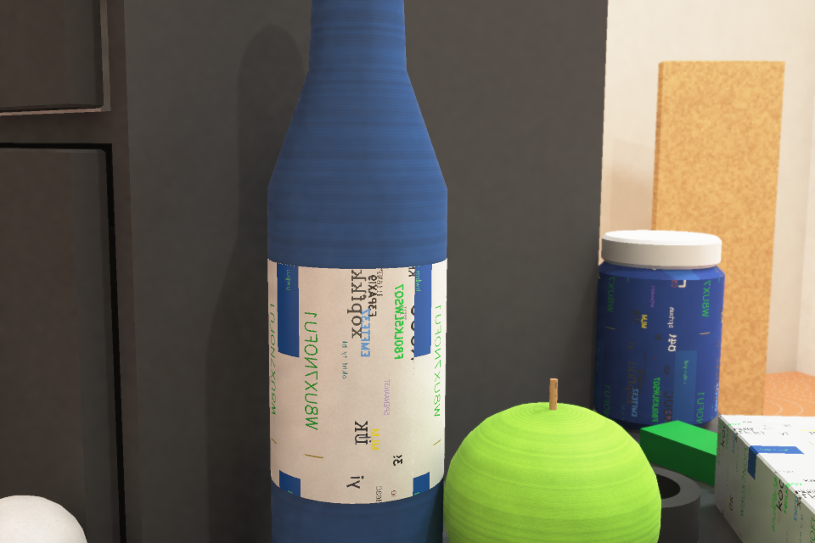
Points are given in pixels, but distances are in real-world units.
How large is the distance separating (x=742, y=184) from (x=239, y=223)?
9.148 ft

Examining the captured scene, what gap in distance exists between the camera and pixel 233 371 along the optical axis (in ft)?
1.057

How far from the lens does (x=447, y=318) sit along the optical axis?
40.8cm

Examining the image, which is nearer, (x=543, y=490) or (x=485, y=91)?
(x=543, y=490)

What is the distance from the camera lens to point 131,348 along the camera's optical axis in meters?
0.294

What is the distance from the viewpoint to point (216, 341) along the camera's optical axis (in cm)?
31.6

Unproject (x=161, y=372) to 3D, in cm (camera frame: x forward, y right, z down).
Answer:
(30.1, -8.1, 3.4)

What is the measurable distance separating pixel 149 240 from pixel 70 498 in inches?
3.70

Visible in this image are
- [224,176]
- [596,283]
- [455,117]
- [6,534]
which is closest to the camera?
[6,534]

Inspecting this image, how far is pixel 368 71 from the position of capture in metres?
0.283

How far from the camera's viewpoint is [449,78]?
1.288ft

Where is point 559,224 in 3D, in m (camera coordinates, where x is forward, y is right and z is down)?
(0.467, 0.078, -0.024)

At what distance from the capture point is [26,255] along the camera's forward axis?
1.029ft

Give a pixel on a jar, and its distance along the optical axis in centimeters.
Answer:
(659, 328), 47.7 centimeters

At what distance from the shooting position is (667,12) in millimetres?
3409

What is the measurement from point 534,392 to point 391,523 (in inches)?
7.42

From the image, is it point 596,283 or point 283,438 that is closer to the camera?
point 283,438

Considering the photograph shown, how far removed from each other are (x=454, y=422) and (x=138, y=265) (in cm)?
18.2
